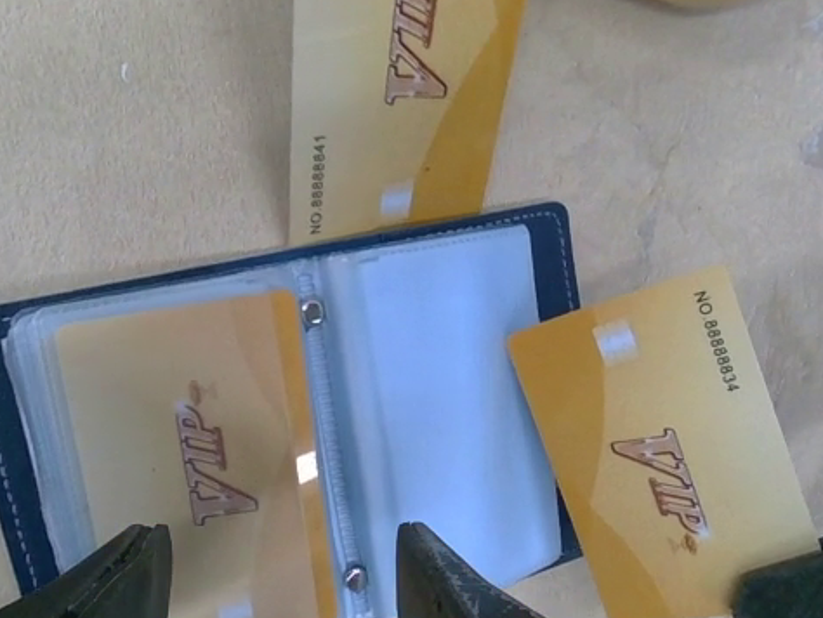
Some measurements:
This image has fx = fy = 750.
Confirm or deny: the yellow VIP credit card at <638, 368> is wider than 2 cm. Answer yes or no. Yes.
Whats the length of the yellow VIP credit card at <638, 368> Lengthwise, the yellow VIP credit card at <638, 368> comes in at around 8.3 cm.
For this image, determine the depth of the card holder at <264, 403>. From the lens, the card holder at <264, 403> is about 17.4 cm away.
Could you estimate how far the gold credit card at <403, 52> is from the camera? Along the camera's viewing axis, the gold credit card at <403, 52> is 15.9 cm out.
